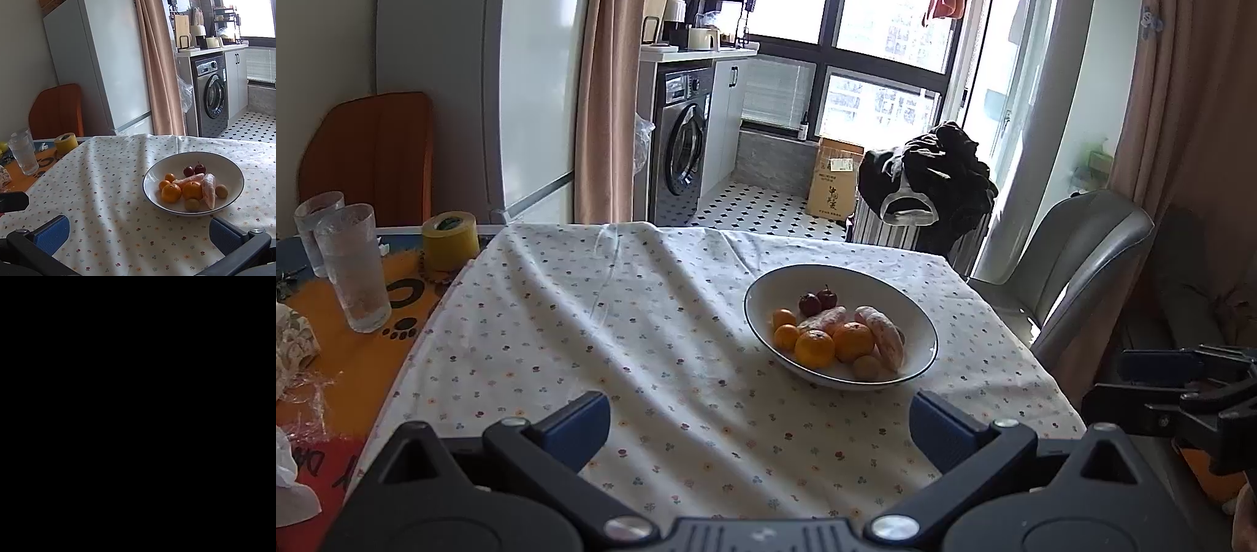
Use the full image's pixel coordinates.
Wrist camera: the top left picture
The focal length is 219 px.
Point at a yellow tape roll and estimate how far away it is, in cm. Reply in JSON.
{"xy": [66, 146], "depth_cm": 72.7}
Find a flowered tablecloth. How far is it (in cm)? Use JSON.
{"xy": [103, 191], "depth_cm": 50.8}
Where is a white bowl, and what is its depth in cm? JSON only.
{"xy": [234, 174], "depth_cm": 42.5}
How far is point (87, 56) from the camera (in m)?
1.089
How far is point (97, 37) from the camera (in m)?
1.008
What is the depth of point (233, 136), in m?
2.114
